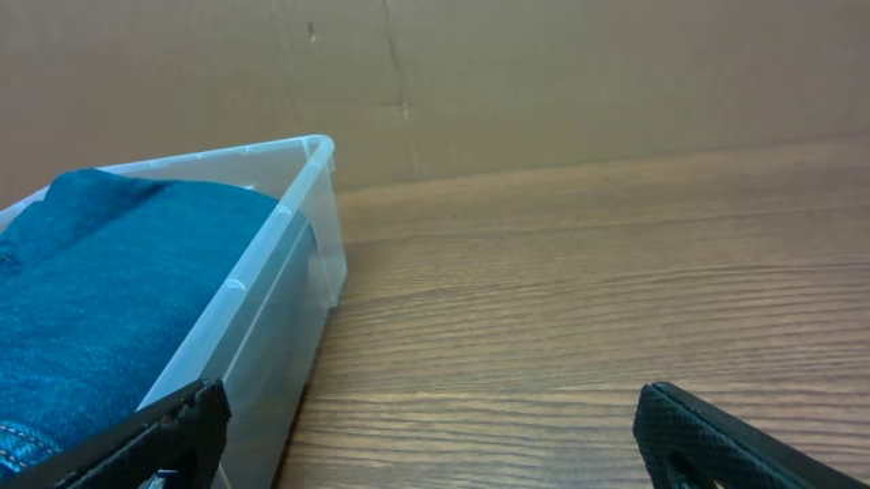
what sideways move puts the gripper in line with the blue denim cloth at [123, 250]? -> 8.0 inches left
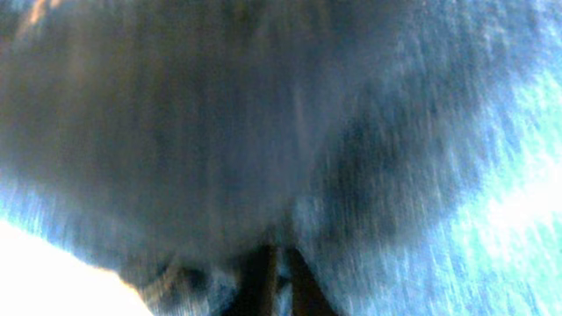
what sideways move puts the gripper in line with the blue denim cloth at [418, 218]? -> 2.1 inches right
